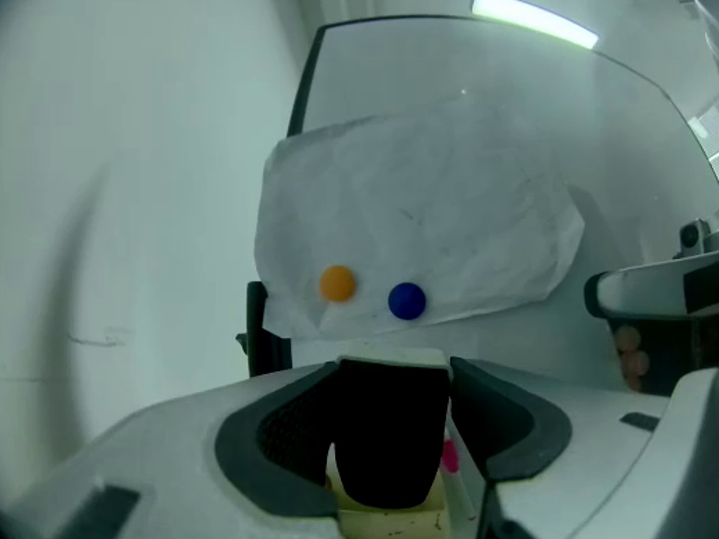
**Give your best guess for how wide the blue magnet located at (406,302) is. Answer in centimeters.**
It's about 2.8cm across.

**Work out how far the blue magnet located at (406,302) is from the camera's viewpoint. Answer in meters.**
The camera is 0.159m from the blue magnet located at (406,302).

